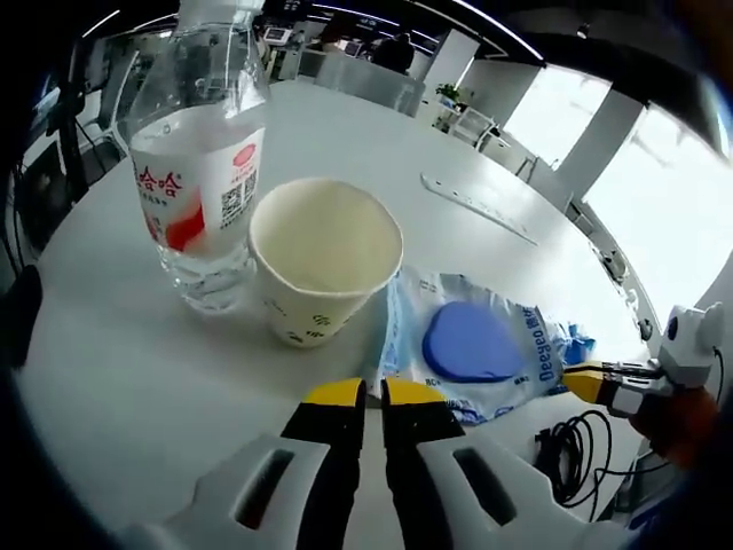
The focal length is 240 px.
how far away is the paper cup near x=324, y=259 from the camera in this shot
147 millimetres
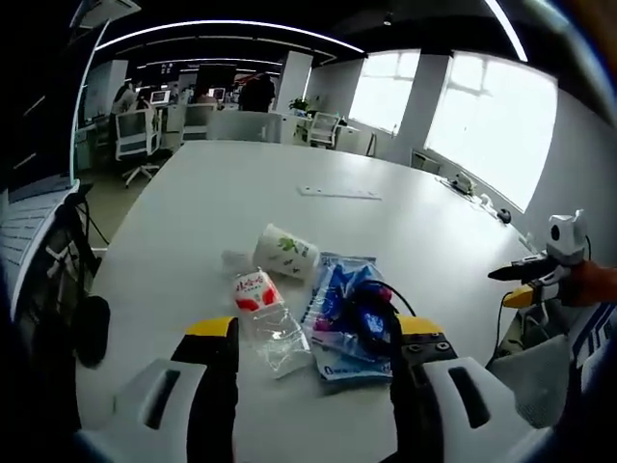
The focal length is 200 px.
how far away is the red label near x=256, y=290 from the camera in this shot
204 millimetres
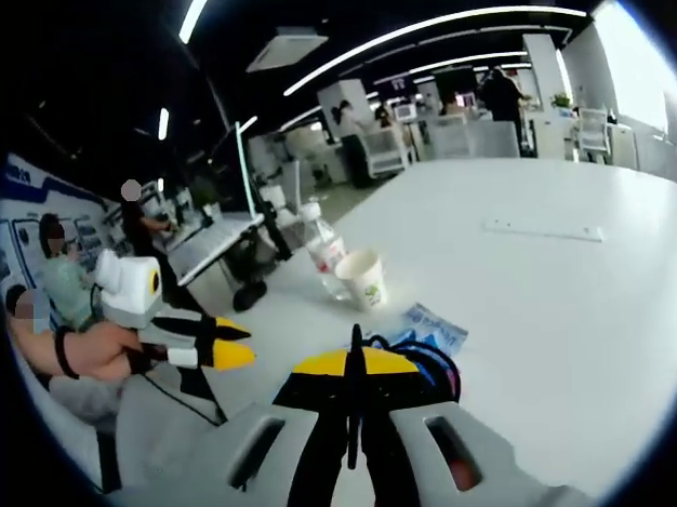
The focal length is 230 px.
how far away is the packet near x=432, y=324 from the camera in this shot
270 millimetres
